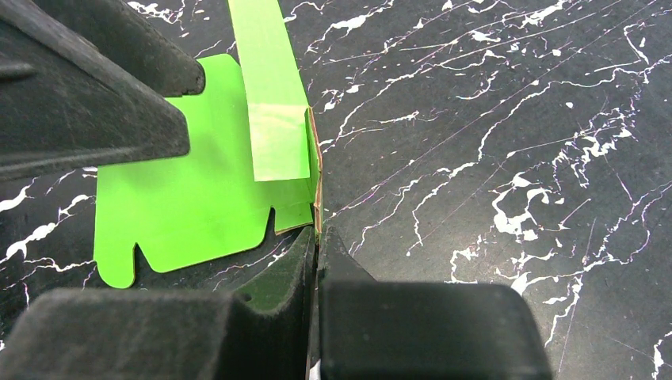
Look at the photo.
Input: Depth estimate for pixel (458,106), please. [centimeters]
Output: 23.3 cm.
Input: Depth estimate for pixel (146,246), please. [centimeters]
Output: 19.5 cm.
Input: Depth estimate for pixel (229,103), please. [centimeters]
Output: 24.0 cm.
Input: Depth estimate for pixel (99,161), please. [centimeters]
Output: 8.7 cm.
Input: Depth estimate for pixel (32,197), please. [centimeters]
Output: 21.4 cm.
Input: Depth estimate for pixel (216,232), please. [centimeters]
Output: 19.7 cm.
